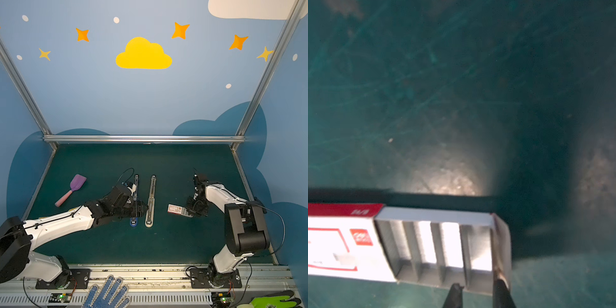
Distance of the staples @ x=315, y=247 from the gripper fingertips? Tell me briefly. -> Measured from the fingertips, the staples @ x=315, y=247 is 8.0 centimeters away.
